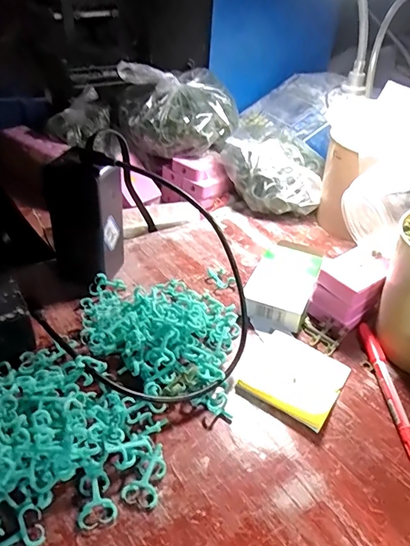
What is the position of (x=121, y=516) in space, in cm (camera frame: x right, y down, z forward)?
(-5.3, 15.5, 27.9)

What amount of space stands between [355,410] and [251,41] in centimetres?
53.0

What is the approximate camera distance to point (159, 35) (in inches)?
30.87

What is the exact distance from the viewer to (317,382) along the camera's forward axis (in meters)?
0.374

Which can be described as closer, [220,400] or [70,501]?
[70,501]

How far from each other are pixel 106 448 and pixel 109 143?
45.5cm

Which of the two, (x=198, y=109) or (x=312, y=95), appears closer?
(x=198, y=109)

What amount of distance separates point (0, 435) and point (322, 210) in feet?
1.446

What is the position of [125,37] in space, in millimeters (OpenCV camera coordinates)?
(-134, -396, 736)

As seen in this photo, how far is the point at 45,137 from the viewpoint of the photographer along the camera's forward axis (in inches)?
24.46

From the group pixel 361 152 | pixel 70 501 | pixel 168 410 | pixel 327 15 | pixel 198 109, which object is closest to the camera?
pixel 70 501

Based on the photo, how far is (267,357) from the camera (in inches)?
15.39

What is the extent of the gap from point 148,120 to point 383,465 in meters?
0.481

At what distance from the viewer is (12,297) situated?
360 mm

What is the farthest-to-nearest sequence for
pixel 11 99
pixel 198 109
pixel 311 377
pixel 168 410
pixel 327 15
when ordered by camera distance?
1. pixel 11 99
2. pixel 327 15
3. pixel 198 109
4. pixel 311 377
5. pixel 168 410

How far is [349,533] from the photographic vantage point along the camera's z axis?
0.281m

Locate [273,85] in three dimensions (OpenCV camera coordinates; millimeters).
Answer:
(114, -310, 725)

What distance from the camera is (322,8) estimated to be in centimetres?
65.9

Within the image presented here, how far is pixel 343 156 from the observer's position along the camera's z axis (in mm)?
503

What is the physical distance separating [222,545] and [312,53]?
2.306 feet

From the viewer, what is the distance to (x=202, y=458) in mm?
314

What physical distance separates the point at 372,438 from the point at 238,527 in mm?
126

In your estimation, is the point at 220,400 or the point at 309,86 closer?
the point at 220,400
